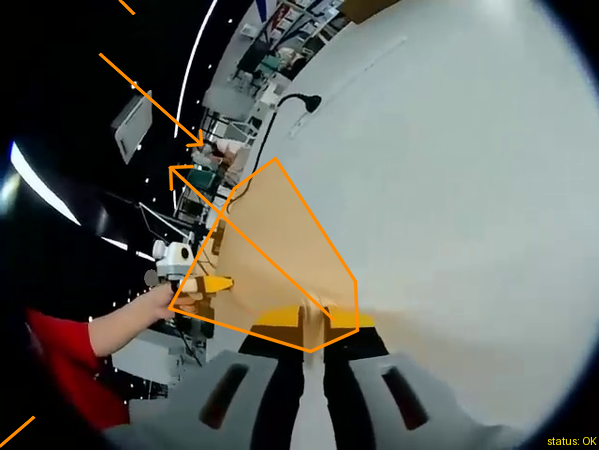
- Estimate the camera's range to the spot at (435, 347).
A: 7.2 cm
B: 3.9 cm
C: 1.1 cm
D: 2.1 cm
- A: 7.2 cm
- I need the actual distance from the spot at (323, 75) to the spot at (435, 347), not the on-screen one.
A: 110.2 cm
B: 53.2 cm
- B: 53.2 cm
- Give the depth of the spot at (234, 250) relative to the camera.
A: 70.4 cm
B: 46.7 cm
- B: 46.7 cm
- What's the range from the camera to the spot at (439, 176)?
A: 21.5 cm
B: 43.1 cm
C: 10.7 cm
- C: 10.7 cm
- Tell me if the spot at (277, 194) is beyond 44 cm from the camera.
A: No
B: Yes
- A: No
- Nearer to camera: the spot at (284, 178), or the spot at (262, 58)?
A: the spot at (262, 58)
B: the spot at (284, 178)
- B: the spot at (284, 178)
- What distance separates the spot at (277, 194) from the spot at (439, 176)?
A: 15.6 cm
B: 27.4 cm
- B: 27.4 cm
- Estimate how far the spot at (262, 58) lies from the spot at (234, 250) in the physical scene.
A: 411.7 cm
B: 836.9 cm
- A: 411.7 cm
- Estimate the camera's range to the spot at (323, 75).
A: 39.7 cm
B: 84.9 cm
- A: 39.7 cm
